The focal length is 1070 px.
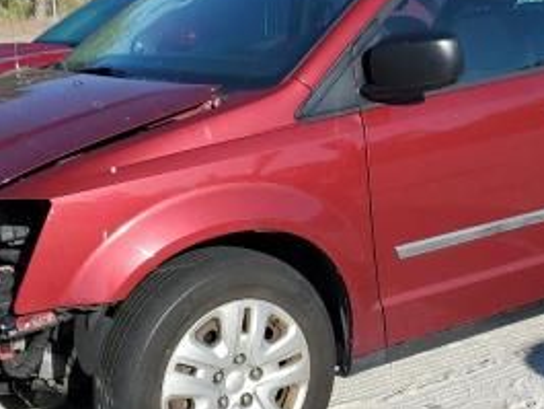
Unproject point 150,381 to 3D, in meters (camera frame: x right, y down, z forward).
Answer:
(-0.36, 0.53, 3.27)

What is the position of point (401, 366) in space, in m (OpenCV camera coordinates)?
(0.55, 0.69, 4.58)

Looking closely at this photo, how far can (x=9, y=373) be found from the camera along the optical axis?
3412 millimetres

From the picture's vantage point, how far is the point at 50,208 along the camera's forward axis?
3.14 metres

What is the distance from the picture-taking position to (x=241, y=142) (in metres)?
3.43

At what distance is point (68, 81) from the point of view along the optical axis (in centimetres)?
410

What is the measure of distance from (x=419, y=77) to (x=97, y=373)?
55.0 inches

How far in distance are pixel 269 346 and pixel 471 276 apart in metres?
0.92

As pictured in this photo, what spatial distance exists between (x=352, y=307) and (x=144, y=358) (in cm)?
81

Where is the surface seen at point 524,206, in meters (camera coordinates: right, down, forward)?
(0.96, 0.01, 4.05)

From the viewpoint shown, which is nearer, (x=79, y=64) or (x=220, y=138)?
(x=220, y=138)

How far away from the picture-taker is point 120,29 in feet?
15.3

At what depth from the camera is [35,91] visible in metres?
3.99

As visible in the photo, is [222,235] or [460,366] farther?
[460,366]

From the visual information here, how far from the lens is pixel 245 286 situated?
3.39 metres

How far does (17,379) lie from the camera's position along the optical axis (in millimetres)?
3488

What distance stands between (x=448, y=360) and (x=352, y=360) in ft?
3.18

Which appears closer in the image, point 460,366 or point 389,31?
point 389,31

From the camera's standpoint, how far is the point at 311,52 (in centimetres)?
365

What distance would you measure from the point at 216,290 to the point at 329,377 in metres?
0.57

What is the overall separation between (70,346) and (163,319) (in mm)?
381
